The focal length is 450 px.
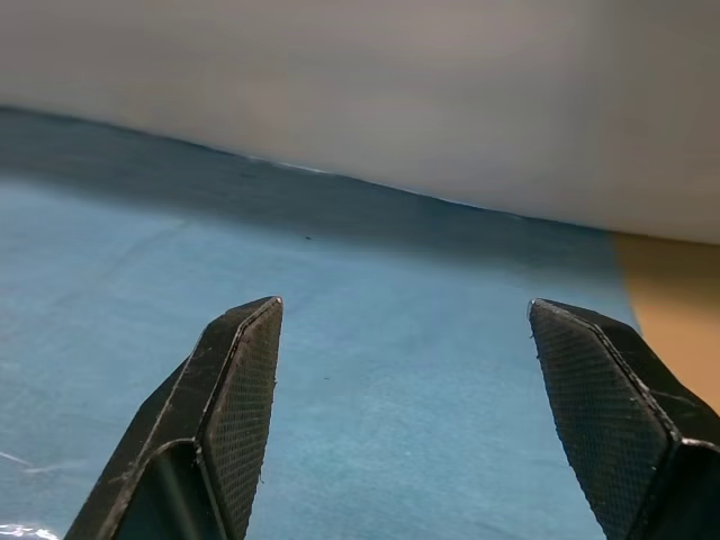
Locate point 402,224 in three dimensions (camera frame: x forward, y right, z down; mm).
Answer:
(402, 44, -42)

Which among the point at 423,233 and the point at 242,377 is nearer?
the point at 242,377

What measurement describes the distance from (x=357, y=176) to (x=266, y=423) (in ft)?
1.284

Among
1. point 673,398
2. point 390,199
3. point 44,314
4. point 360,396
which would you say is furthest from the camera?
point 390,199

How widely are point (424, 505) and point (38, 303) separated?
266 millimetres

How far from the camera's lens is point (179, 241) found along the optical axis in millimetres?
360

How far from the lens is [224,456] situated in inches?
2.58

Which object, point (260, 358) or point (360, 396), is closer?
point (260, 358)

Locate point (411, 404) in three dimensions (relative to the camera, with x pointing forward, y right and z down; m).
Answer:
(0.234, 0.030, 0.070)

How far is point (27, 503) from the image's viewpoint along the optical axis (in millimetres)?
180

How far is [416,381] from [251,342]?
0.183 m

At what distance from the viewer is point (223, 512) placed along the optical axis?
0.065 m

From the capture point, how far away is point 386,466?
0.668ft

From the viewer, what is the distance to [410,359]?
0.262 metres

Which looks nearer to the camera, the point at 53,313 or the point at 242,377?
the point at 242,377

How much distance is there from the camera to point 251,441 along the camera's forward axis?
7.8 cm

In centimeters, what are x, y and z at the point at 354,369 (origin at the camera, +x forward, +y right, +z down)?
(25.3, 0.1, 5.6)

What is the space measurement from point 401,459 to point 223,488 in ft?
0.518

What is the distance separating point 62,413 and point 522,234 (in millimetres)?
358

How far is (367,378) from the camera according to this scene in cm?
24.8

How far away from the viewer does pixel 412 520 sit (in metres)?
0.184

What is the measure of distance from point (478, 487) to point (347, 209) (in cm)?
27.9

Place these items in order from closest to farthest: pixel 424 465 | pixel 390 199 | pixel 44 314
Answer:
1. pixel 424 465
2. pixel 44 314
3. pixel 390 199
